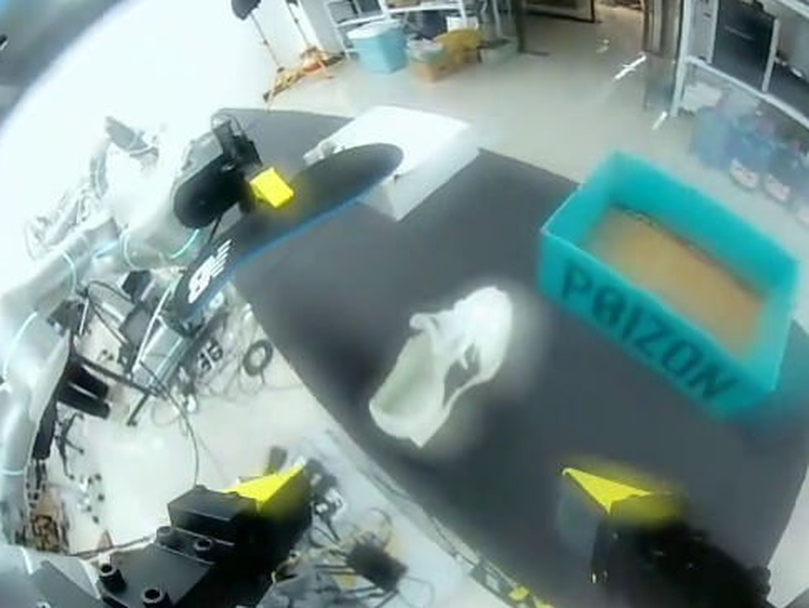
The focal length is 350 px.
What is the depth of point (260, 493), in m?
0.080
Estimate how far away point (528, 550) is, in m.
0.438
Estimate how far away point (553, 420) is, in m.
0.508
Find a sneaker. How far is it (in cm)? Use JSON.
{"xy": [440, 363], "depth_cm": 47.7}
